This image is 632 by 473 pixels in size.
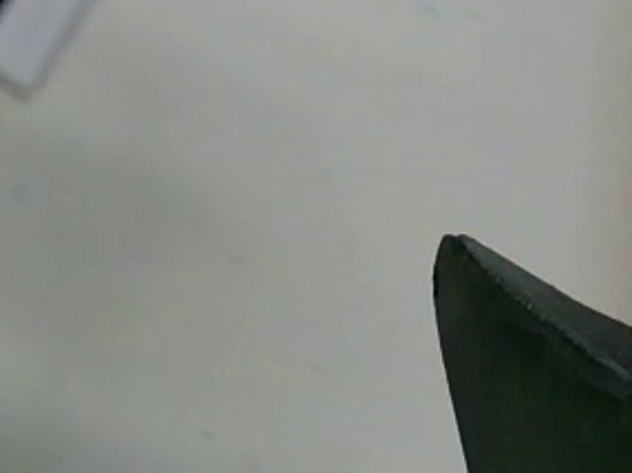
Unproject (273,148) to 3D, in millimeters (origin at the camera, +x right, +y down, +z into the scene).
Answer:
(-20, -41, 406)

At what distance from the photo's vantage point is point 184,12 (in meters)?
0.382

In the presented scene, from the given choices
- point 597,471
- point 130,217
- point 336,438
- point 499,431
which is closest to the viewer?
point 597,471

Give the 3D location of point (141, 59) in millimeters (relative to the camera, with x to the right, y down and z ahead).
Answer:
(-75, -77, 369)

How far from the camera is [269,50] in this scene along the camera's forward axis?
408 mm

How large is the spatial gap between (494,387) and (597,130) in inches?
17.90

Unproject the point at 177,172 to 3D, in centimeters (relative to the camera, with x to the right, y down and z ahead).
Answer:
(-6.0, -2.8, 37.5)

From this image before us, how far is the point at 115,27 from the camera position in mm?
361

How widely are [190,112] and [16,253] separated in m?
0.099

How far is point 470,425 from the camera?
0.135 meters

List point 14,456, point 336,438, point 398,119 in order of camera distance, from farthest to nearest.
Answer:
point 398,119, point 336,438, point 14,456

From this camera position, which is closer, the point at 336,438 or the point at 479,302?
the point at 479,302

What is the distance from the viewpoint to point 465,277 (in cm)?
13.7

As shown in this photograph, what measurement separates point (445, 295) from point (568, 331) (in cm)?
4.6

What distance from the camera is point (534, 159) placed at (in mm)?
510

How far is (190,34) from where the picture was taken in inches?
15.09

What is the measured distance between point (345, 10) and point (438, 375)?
190 millimetres

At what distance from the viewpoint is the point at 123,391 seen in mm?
356

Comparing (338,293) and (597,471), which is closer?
(597,471)

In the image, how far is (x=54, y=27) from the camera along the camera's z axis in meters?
0.345

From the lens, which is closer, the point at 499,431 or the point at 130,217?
the point at 499,431

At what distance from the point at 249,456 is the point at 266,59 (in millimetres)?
179

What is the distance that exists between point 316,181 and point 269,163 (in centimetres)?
2.7
